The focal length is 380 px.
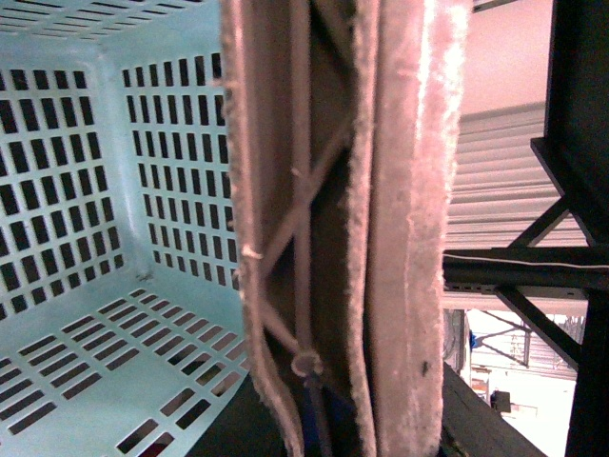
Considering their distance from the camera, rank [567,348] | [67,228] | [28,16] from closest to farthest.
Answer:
[28,16] → [67,228] → [567,348]

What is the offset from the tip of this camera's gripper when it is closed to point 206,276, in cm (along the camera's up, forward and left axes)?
(-1.7, 23.4, 9.5)

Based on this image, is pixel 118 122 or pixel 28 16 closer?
pixel 28 16

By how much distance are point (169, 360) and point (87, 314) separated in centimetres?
9.7

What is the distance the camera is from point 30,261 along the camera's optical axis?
0.938ft

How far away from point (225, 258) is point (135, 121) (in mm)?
136

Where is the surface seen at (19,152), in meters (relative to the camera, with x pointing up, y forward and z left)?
(0.057, 0.267, 0.202)

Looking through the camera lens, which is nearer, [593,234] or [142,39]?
[142,39]

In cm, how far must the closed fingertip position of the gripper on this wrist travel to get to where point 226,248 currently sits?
22.9

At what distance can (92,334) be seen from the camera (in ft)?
0.990

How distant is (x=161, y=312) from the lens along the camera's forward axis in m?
0.332

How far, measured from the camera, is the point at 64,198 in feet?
0.973

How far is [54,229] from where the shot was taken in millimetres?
295

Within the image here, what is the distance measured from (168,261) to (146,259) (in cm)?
2.6

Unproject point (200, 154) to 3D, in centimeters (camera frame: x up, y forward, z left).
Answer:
(6.2, 29.9, 8.2)

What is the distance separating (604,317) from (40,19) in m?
0.904

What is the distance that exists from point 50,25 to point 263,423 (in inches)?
11.03

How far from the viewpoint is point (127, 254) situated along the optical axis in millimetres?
348

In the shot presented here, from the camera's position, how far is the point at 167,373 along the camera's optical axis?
27.2 centimetres

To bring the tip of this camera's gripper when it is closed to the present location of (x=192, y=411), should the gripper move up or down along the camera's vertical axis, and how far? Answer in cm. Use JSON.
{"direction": "down", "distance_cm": 9.5}

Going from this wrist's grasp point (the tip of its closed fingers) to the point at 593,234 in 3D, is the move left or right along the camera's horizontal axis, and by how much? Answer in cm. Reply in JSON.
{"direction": "right", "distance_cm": 61.0}

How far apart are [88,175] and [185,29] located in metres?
0.141

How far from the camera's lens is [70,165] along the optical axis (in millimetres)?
296

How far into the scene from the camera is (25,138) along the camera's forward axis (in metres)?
0.268

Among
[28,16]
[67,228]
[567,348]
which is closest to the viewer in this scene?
[28,16]

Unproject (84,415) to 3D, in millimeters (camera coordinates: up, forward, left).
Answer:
(-116, 239, 139)

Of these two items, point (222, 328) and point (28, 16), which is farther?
point (222, 328)
